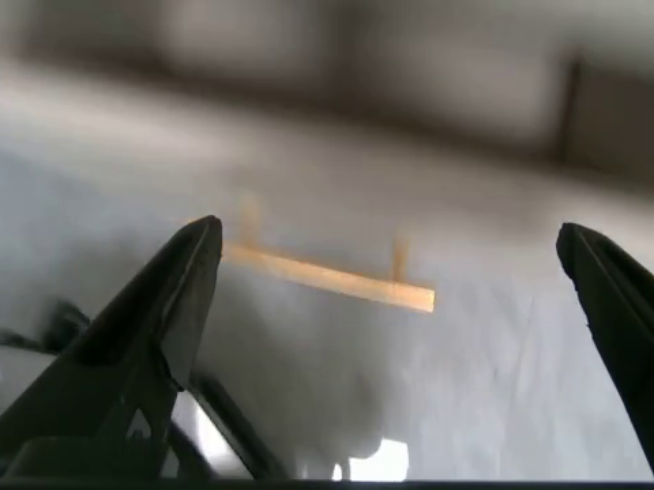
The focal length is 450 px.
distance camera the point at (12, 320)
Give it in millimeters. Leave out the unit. 754
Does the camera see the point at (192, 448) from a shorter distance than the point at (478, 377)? yes
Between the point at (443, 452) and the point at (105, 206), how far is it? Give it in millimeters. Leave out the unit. 665
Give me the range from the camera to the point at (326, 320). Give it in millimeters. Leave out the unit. 707
